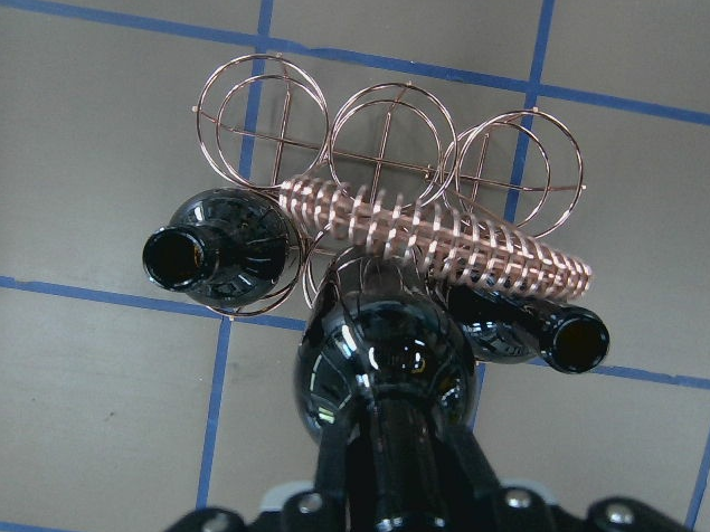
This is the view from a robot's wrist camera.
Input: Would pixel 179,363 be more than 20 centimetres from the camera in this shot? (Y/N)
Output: Y
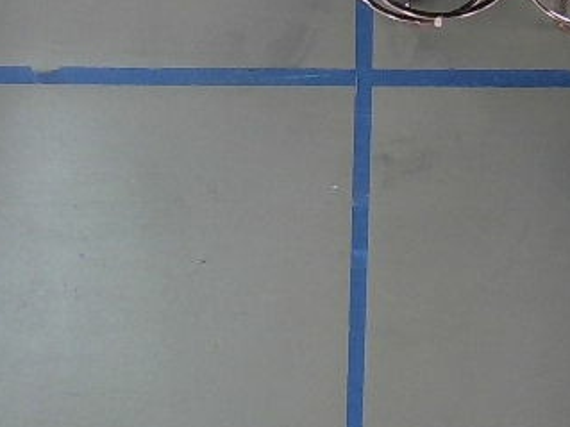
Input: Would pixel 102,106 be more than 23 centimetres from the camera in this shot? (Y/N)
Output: Y
